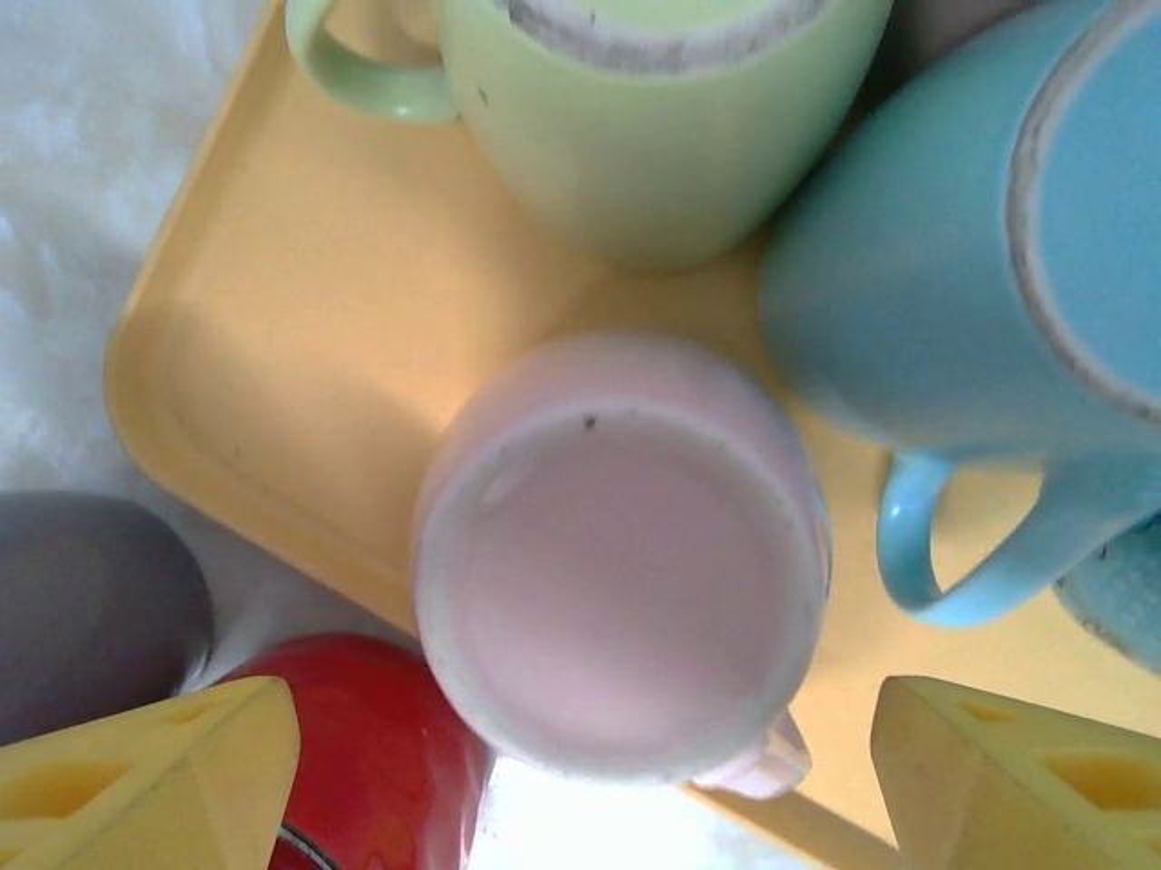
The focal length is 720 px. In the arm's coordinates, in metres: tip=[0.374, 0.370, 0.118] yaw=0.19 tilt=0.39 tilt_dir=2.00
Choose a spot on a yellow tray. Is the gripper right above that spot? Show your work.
Yellow tray: pixel (273, 363)
Going straight down, the gripper lands at: (586, 706)
Gap right in the picture ≈ -0.095 m
Gap up in the picture ≈ 0.050 m
Picture right, in the arm's axes = (cos(yaw), sin(yaw)) = (cos(0.19), sin(0.19)) = (0.982, 0.189)
Picture up, in the arm's axes = (-sin(yaw), cos(yaw)) = (-0.189, 0.982)
Move = gap right * picture right + gap up * picture up = -0.095 * (0.982, 0.189) + 0.050 * (-0.189, 0.982) = (-0.103, 0.031) m
Goal = tip + move = (0.374, 0.370) + (-0.103, 0.031) = (0.271, 0.401) m
Distance to move = sqrt((-0.103)^2 + 0.031^2) = 0.108 m
Lined up (within 0.02 m)? 0.108 >= 0.02, so no
